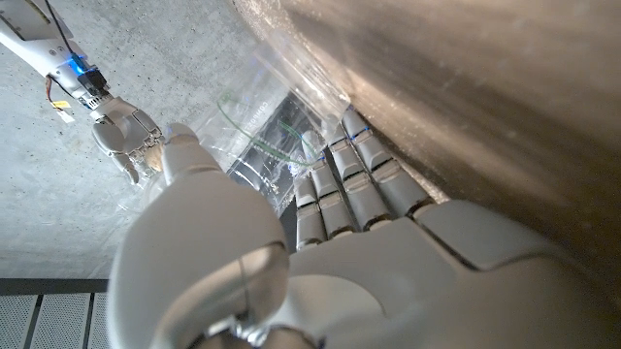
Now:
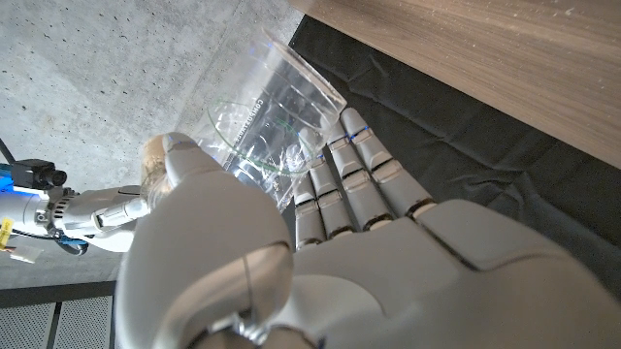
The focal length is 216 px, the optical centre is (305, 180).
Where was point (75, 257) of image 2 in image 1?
[64, 254]
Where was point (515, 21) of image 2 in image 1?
hidden
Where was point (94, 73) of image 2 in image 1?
hidden
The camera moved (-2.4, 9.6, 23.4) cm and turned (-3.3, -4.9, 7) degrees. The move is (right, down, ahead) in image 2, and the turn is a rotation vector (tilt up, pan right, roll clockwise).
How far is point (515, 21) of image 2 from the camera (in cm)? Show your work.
Same point in image 1: hidden, so can't triangulate
Depth ≈ 21.1 cm
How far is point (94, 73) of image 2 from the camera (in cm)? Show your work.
Same point in image 1: hidden, so can't triangulate
Depth ≈ 65.8 cm
